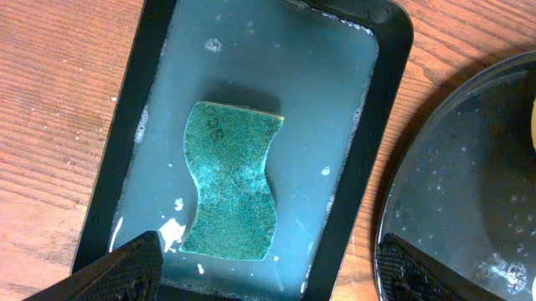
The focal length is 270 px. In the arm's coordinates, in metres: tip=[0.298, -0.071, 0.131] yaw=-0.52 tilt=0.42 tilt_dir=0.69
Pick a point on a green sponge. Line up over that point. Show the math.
Green sponge: pixel (233, 179)
Where the gripper would land: (245, 186)
Gap right in the picture ≈ -0.009 m
Gap up in the picture ≈ 0.005 m
Picture right, in the arm's axes = (cos(yaw), sin(yaw)) = (cos(-0.52), sin(-0.52)) = (0.868, -0.497)
Picture up, in the arm's axes = (-sin(yaw), cos(yaw)) = (0.497, 0.868)
Move = gap right × picture right + gap up × picture up = -0.009 × (0.868, -0.497) + 0.005 × (0.497, 0.868) = (-0.005, 0.009) m
Goal = tip + move = (0.298, -0.071) + (-0.005, 0.009) = (0.293, -0.062) m
Length of the move = √((-0.005)² + 0.009²) = 0.010 m
Lined up to begin with (within 0.02 m)? 0.010 < 0.02, so yes
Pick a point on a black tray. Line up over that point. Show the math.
Black tray: pixel (363, 159)
Where the gripper would land: (245, 186)
Gap right in the picture ≈ 0.100 m
Gap up in the picture ≈ 0.019 m
Picture right, in the arm's axes = (cos(yaw), sin(yaw)) = (cos(-0.52), sin(-0.52)) = (0.868, -0.497)
Picture up, in the arm's axes = (-sin(yaw), cos(yaw)) = (0.497, 0.868)
Move = gap right × picture right + gap up × picture up = 0.100 × (0.868, -0.497) + 0.019 × (0.497, 0.868) = (0.096, -0.033) m
Goal = tip + move = (0.298, -0.071) + (0.096, -0.033) = (0.394, -0.104) m
Length of the move = √(0.096² + (-0.033)²) = 0.102 m
Lined up to begin with (within 0.02 m)? 0.102 ≥ 0.02, so no
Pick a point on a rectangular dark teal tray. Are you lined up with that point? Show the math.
Rectangular dark teal tray: pixel (381, 125)
Where the gripper would land: (245, 186)
Gap right in the picture ≈ 0.110 m
Gap up in the picture ≈ 0.047 m
Picture right, in the arm's axes = (cos(yaw), sin(yaw)) = (cos(-0.52), sin(-0.52)) = (0.868, -0.497)
Picture up, in the arm's axes = (-sin(yaw), cos(yaw)) = (0.497, 0.868)
Move = gap right × picture right + gap up × picture up = 0.110 × (0.868, -0.497) + 0.047 × (0.497, 0.868) = (0.119, -0.014) m
Goal = tip + move = (0.298, -0.071) + (0.119, -0.014) = (0.417, -0.085) m
Length of the move = √(0.119² + (-0.014)²) = 0.120 m
Lined up (within 0.02 m)? 0.120 ≥ 0.02, so no
